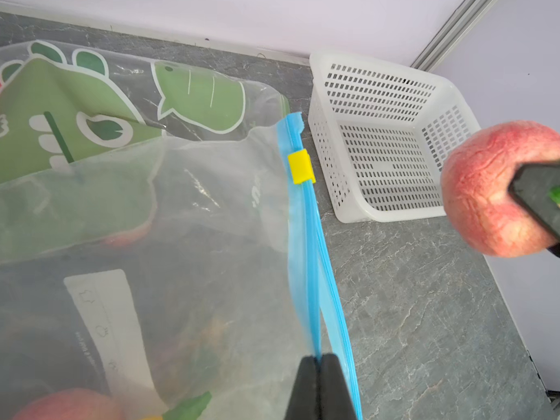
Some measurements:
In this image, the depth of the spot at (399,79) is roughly 18.9 inches.
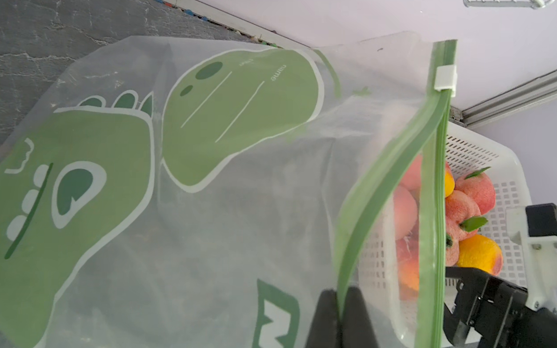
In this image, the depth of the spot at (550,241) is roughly 9.3 inches.
